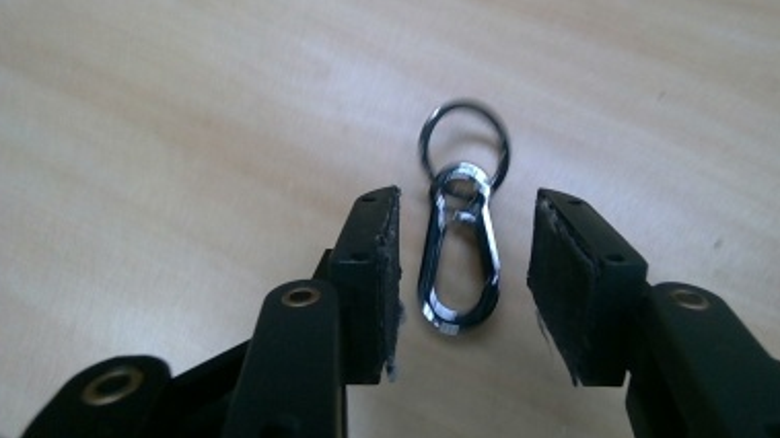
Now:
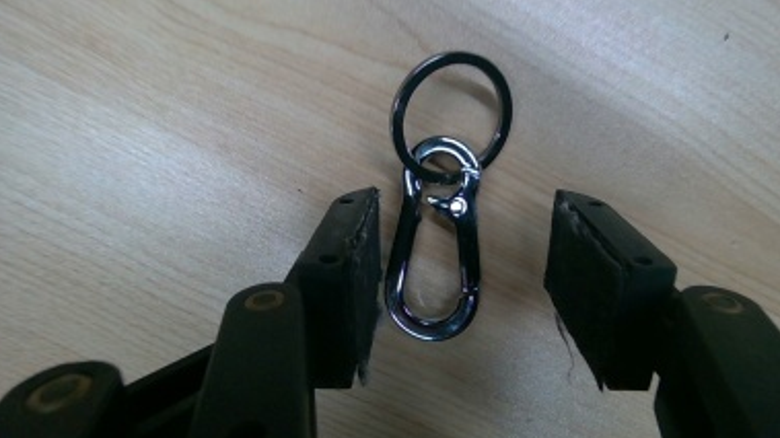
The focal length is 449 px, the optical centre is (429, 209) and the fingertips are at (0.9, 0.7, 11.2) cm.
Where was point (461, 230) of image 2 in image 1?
[478, 238]
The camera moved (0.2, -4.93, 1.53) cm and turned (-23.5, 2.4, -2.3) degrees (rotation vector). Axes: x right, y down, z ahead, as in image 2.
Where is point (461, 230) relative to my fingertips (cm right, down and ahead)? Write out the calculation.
In image 1: (478, 238)
Lens distortion: small
Corrected for the turn = (478, 238) rotated by (23.5, -2.4, 2.3) degrees = (464, 49)
Disparity in y = 49 - 230 = -181 px
Pixels from centre = 49 - 209 = -160 px
Depth = (focal length · move down - pixels from centre · move ahead) / disparity = (449 · (-4.93) - (-160) · 1.53) / (-181) = (-2213.57 - (-244.8)) / (-181) = -1968.77 / (-181) = 10.9 cm
Right of the camera = (x - centre x) · depth / focal length = (461 - 429) · 10.9 / 449 = 0.8 cm
Down from the camera = (y - centre y) · depth / focal length = (230 - 209) · 10.9 / 449 = 0.5 cm
From the fingertips = (right, down, depth) - fingertips = (0.8, 0.5, 10.9) - (0.9, 0.7, 11.2) = (-0.1, -0.2, -0.3) cm
Between the fingers? yes
